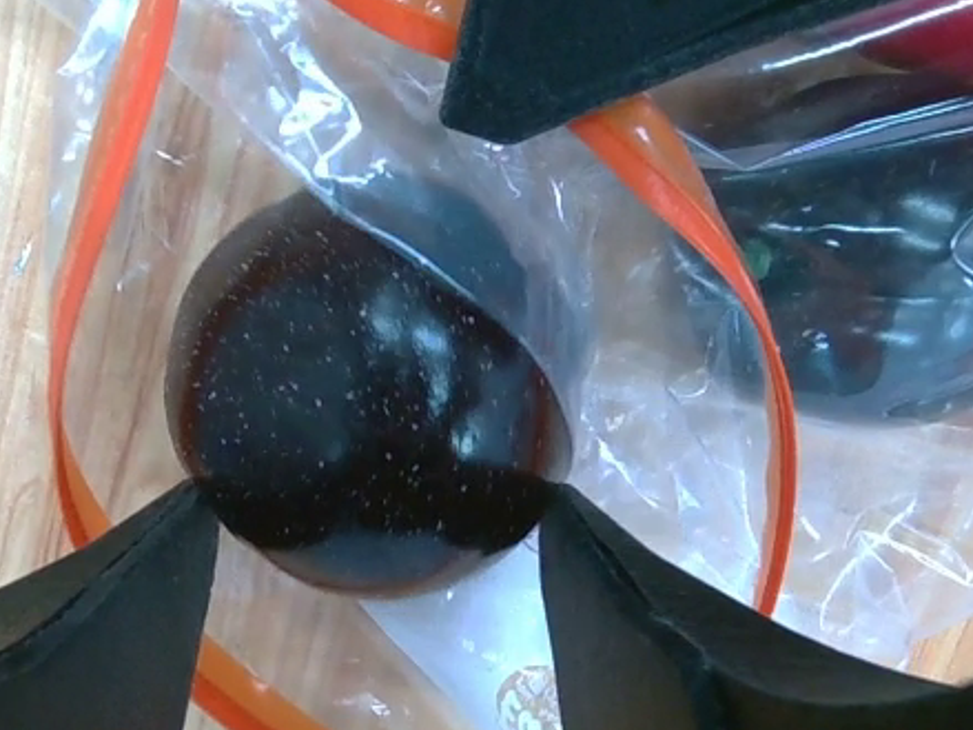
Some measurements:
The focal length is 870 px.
Quick question: the dark purple fruit @ [369, 389] or the orange zip strip @ [94, 220], which is closer to the gripper's fingertips? the dark purple fruit
If the fingertips moved straight toward the bag @ [688, 455] and could travel 11 centimeters, would they reach it? Return a boolean. true
